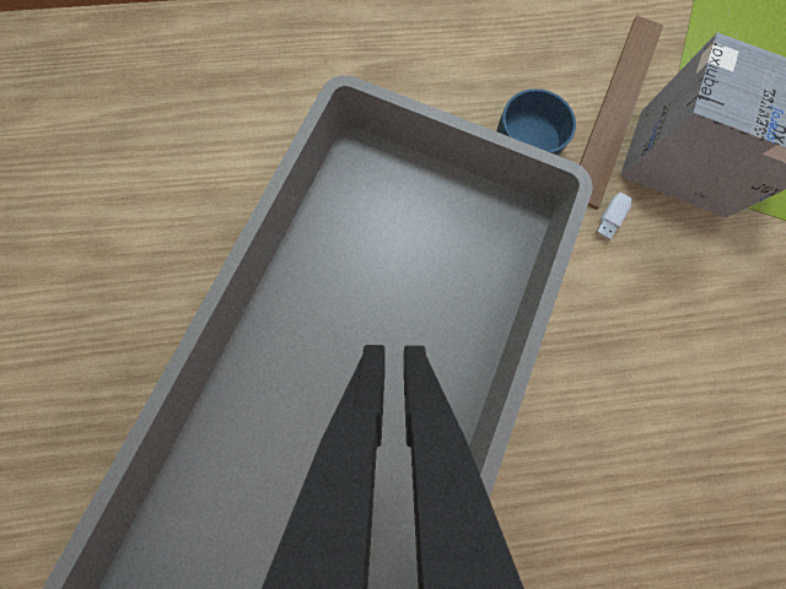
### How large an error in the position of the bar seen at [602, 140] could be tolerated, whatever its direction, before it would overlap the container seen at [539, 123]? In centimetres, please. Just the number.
1.9

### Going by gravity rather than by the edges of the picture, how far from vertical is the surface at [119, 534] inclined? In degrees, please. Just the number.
1

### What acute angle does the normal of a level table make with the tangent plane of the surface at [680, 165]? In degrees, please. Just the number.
0

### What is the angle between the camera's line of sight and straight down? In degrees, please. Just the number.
13

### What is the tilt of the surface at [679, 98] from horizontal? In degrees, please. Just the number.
90

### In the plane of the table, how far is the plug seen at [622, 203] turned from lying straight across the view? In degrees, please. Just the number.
57

